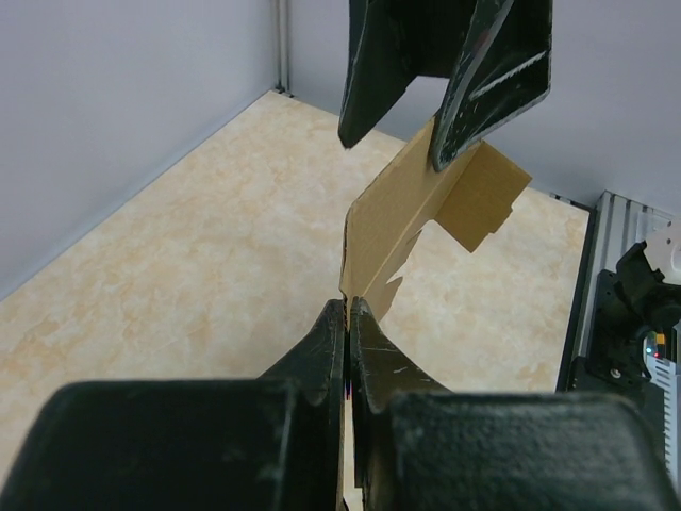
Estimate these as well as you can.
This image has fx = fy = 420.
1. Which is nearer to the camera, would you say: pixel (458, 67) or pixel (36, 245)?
Pixel (458, 67).
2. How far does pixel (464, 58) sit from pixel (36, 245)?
Approximately 63.5 centimetres.
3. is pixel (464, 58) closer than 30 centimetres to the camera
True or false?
True.
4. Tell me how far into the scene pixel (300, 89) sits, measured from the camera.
Approximately 96.8 centimetres.
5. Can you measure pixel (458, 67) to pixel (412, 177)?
Approximately 5.5 centimetres.
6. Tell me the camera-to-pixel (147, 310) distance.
Approximately 56.2 centimetres.
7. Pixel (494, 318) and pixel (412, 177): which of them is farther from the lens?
Pixel (494, 318).
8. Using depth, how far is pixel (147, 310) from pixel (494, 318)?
Approximately 48.8 centimetres.
